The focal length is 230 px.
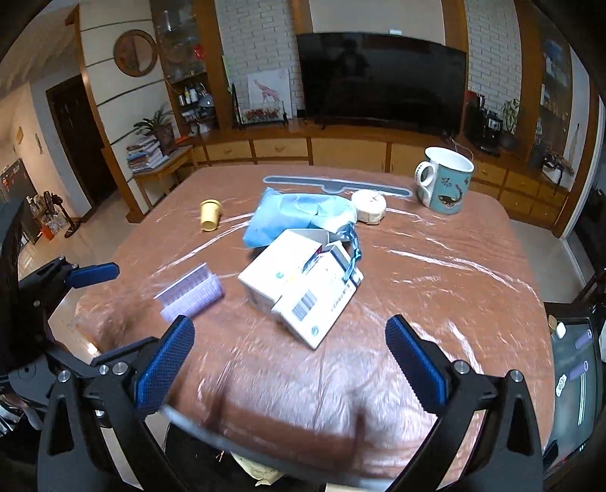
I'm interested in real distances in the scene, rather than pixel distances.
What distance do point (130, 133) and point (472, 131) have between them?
9.210 feet

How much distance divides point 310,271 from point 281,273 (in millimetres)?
27

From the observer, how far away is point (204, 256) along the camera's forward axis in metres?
0.305

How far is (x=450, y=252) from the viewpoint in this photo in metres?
0.258

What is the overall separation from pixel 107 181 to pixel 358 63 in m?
3.392

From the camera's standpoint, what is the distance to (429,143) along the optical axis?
1.325 metres

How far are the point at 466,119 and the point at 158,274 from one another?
210.1cm

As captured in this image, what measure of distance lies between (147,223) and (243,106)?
203.3 cm

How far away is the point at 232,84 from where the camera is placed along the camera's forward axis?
1736mm

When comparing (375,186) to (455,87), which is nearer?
(375,186)

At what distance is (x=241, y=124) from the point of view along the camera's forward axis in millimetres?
1838

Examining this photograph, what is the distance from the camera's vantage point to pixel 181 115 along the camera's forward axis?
1.902m

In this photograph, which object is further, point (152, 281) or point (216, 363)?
point (152, 281)

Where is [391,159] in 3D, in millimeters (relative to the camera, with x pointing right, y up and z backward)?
(722, 699, -1489)

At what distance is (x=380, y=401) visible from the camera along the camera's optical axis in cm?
15.8

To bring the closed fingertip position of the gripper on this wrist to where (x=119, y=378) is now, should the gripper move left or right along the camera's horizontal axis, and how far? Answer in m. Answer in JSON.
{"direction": "left", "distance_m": 0.061}

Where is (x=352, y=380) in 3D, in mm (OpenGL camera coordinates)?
(52, -109, -176)

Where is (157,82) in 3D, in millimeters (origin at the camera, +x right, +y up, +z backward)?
(-1291, 1651, -1485)

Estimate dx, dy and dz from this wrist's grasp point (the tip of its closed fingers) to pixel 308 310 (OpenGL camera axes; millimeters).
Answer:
(13, -11, -67)

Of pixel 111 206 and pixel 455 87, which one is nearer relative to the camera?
pixel 455 87

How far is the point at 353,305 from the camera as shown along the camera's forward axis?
0.751 feet

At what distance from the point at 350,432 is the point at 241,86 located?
95.61 inches

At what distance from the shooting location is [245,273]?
0.217 m

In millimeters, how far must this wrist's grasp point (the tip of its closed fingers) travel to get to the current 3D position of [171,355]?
71

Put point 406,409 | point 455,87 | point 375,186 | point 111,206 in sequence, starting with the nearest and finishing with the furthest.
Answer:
1. point 406,409
2. point 375,186
3. point 455,87
4. point 111,206

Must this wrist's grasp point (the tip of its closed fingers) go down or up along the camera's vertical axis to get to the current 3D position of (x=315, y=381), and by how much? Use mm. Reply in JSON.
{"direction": "down", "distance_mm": 74}

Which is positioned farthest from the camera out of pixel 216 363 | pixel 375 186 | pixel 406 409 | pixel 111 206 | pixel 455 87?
pixel 111 206
